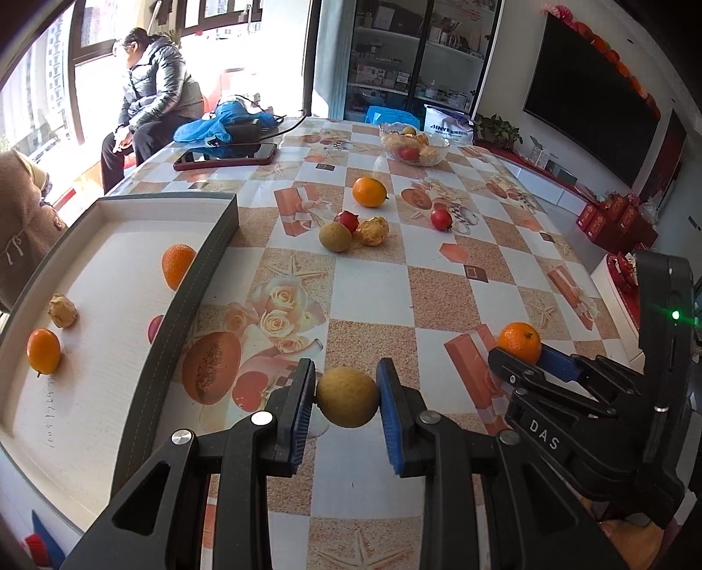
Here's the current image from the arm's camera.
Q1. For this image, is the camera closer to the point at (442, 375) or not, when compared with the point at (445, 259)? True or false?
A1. true

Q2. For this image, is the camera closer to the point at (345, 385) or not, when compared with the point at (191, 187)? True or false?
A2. true

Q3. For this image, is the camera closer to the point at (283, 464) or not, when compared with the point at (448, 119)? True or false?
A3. true

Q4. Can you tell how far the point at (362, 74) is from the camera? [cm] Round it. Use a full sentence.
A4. The point at (362, 74) is at a depth of 133 cm.

